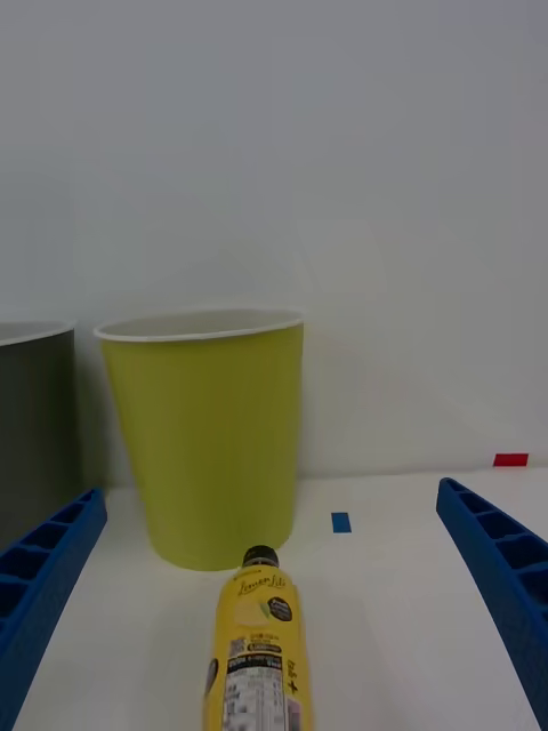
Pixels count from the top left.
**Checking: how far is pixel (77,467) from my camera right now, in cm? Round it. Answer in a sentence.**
From the viewpoint of this photo, pixel (77,467) is 49 cm away.

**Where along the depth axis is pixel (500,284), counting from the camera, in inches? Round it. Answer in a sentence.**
From where the picture was taken, pixel (500,284) is about 21 in away.

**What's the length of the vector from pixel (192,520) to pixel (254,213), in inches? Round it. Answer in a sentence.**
From pixel (192,520) to pixel (254,213) it is 13 in.

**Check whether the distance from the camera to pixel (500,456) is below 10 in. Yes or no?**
No

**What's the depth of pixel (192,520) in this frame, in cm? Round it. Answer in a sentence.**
From where the picture was taken, pixel (192,520) is about 41 cm away.

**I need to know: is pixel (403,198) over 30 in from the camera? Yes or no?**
No

